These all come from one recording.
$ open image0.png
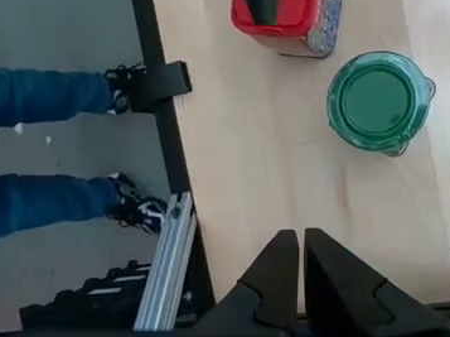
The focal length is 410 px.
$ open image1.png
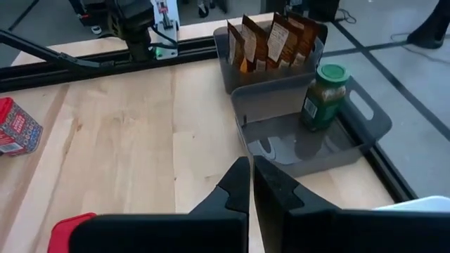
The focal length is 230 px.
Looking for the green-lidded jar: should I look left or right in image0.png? right
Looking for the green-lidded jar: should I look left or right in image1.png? right
